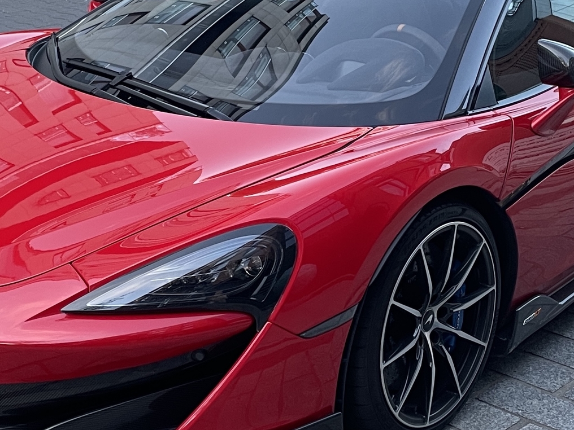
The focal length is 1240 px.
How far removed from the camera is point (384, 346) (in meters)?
3.26

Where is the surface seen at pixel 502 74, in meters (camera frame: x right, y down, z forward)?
(0.65, -0.42, 3.70)

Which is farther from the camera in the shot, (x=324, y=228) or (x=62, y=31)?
(x=62, y=31)

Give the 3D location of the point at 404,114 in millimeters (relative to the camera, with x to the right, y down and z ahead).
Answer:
(331, -282, 3465)

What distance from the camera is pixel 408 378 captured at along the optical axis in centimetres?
337

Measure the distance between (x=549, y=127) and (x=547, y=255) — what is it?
41 cm

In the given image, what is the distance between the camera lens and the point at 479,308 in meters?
3.58

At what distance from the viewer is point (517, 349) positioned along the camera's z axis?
410 cm

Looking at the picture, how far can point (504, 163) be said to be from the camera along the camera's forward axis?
356 centimetres

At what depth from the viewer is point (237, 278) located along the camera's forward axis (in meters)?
2.88

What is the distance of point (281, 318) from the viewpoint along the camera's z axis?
2.91 m

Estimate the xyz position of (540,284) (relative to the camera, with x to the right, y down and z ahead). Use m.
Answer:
(0.79, 0.21, 3.86)

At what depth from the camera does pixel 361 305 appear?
3.13 metres

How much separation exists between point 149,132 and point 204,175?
0.32 m

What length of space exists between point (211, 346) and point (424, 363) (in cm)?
77

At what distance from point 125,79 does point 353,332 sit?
115 cm

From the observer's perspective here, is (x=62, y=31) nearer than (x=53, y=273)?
No

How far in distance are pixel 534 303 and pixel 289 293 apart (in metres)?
1.15

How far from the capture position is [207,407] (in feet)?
9.37

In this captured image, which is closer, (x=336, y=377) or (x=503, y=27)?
(x=336, y=377)

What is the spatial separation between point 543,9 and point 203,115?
1.22 meters
